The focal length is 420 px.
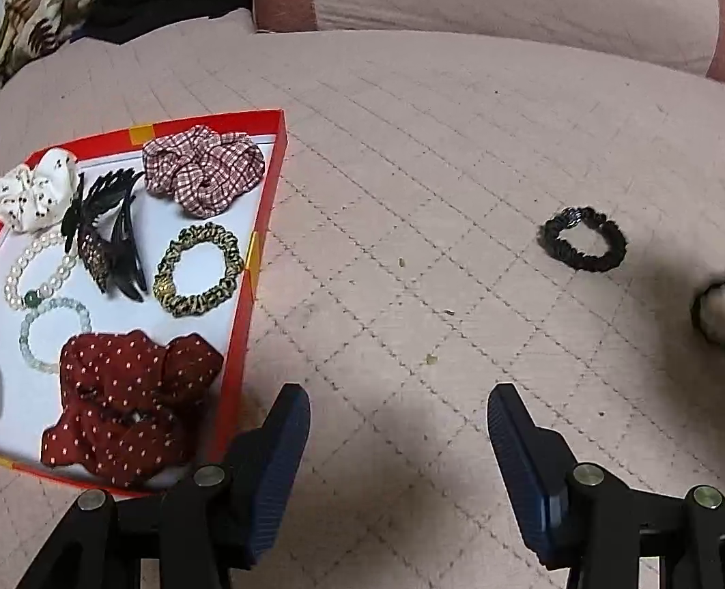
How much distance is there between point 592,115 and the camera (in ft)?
1.083

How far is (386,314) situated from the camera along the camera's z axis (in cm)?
21.9

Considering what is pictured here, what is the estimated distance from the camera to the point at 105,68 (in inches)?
17.05

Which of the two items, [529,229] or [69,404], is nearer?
[69,404]

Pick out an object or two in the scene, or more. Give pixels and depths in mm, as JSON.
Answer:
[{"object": "black scrunchie", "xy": [584, 239], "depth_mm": 246}, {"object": "red tray", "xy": [261, 210], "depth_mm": 234}]

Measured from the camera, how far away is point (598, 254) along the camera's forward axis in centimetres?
23.8

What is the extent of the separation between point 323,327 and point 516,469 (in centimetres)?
14.6

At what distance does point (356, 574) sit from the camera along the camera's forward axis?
145mm

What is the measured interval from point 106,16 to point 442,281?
71.5 centimetres

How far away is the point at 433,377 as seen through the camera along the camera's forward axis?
0.197 meters

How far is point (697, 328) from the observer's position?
0.201 meters

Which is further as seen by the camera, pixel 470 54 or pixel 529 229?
pixel 470 54

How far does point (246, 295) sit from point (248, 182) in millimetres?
96

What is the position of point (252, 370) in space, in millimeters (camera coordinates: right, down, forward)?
(-55, 38, 203)

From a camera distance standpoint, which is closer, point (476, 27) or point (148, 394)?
point (148, 394)

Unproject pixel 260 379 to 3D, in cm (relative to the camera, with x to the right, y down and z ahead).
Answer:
(-5.1, 4.2, 20.0)

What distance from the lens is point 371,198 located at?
0.884ft

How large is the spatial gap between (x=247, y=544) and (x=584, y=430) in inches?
6.67
